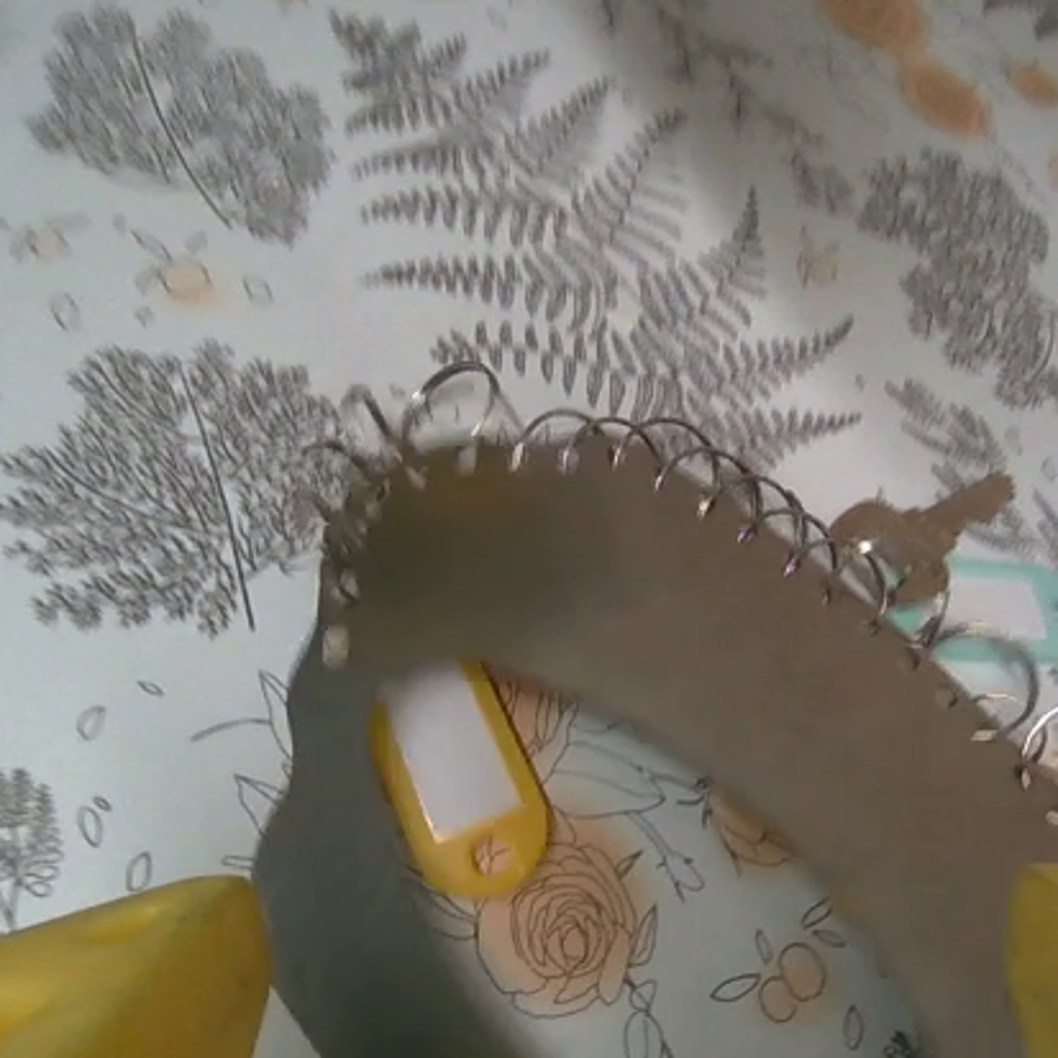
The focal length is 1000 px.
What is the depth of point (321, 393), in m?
0.19
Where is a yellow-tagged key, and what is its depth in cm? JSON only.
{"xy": [472, 808], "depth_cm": 16.1}
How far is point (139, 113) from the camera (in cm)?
21.2
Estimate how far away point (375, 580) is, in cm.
17.1
